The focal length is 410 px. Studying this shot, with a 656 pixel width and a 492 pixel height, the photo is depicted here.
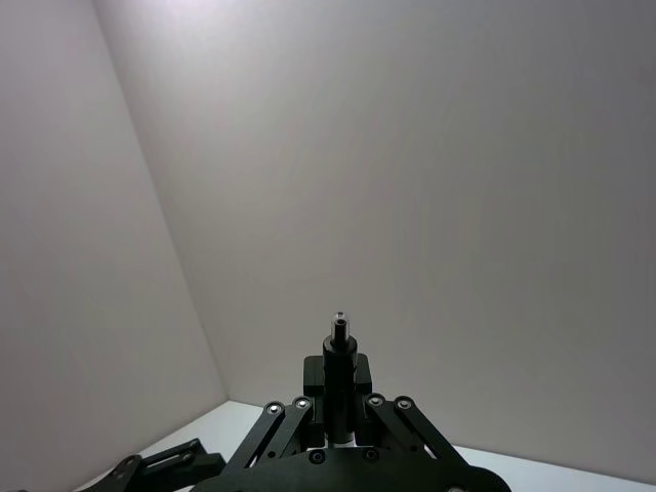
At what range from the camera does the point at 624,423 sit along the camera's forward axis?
0.391 meters

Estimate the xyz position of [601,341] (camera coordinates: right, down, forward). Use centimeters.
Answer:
(26.6, 9.2, 38.7)

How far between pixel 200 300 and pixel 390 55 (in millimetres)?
692

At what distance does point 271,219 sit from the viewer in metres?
0.680

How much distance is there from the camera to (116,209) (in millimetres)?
855

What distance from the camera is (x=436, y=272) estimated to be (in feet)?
1.615

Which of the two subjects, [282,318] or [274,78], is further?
[282,318]

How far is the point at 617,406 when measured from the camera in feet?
1.283

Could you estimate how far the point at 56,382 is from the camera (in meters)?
0.740

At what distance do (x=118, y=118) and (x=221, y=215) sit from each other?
0.355 m

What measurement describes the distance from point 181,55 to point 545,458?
0.827 m

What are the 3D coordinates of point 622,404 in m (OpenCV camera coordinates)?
(0.288, 0.153, 0.388)

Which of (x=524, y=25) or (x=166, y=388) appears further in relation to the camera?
(x=166, y=388)

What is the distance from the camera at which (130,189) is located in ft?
2.896

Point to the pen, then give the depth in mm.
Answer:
(340, 376), 145 mm

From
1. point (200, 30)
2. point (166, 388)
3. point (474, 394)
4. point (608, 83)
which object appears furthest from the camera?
point (166, 388)

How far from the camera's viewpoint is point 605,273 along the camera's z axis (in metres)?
0.369

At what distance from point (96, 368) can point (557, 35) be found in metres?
0.897
